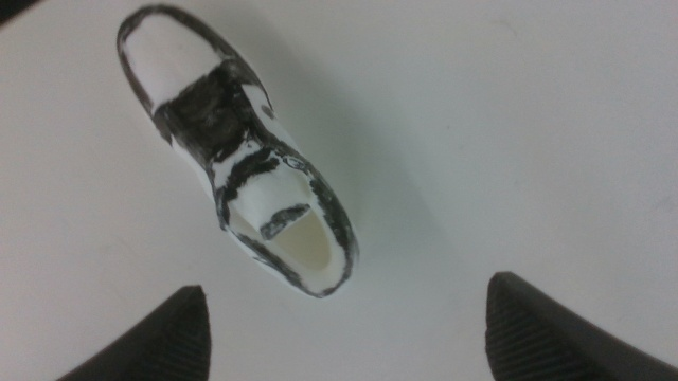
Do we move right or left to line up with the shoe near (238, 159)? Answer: left
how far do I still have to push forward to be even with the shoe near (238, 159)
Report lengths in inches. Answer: 3.9
